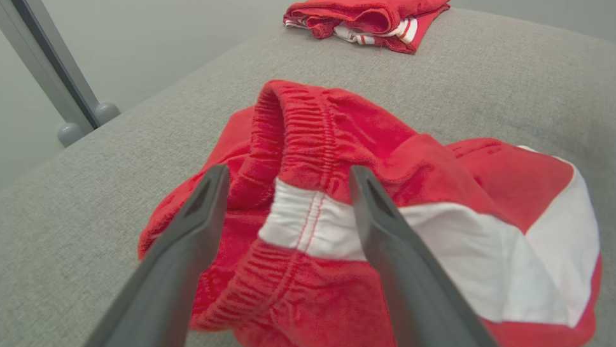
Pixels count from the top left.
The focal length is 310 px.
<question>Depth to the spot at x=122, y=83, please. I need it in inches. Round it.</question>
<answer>Approx. 22in</answer>
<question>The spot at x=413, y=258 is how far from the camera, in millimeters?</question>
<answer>Approx. 71mm</answer>
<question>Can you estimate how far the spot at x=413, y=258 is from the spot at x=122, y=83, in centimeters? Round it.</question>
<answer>Approx. 63cm</answer>
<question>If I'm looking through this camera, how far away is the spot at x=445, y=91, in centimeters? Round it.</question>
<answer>Approx. 29cm</answer>
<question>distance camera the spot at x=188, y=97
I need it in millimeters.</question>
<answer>Approx. 317mm</answer>
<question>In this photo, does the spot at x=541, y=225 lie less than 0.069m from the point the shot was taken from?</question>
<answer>No</answer>
